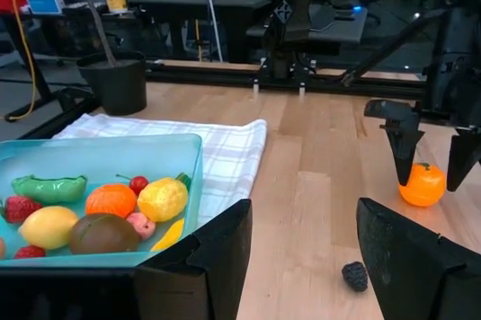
Is it an upward or downward move in the gripper's image to point at the lemon @ column 46, row 227? down
how far do I still have to push forward to be even with the strawberry @ column 20, row 207 around 188 mm
Compute the distance along the gripper's forward axis from the finger tips to the lemon @ column 46, row 227. around 148 mm
What forward distance along the approach axis separates the fingertips from the green pea pod? around 215 mm
In the left-right direction, how far is the green pea pod from the fingers? left 276 mm
Please report the left/right offset of the strawberry @ column 20, row 207 from the gripper. left 293 mm
left/right distance from the fingertips to the lemon @ column 46, row 227 left 235 mm
